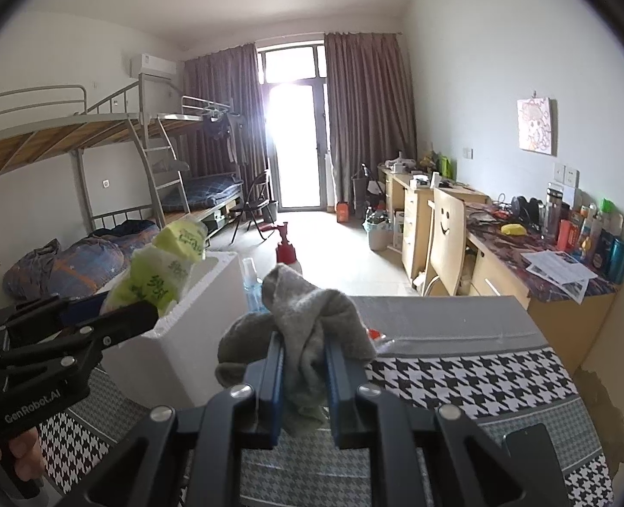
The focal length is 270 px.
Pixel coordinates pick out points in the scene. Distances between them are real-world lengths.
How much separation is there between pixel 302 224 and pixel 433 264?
2287 millimetres

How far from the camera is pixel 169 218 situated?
2.40 m

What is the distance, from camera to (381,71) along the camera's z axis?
113.66 inches

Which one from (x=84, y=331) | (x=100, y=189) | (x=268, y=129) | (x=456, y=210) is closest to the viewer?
(x=84, y=331)

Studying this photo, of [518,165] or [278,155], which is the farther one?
[278,155]

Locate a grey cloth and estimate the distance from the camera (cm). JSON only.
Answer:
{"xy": [304, 320], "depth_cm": 10.8}

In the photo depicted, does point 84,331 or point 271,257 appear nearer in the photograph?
point 84,331

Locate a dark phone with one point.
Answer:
(528, 454)

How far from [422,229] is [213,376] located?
1688mm

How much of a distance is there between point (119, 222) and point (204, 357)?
2667 millimetres

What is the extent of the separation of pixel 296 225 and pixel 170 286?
3.24 m

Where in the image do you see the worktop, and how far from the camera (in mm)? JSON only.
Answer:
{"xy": [455, 389], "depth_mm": 282}

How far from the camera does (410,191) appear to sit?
70.09 inches

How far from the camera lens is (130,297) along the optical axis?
12.8 centimetres

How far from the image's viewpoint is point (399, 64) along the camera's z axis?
2797 millimetres

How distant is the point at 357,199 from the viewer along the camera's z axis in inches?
126.11

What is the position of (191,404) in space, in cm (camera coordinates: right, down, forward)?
(-12.7, 15.7, 22.3)

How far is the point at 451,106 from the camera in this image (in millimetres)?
1900

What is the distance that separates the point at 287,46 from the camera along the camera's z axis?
9.658 feet

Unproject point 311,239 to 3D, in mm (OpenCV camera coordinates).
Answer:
(-9, -148, 2880)
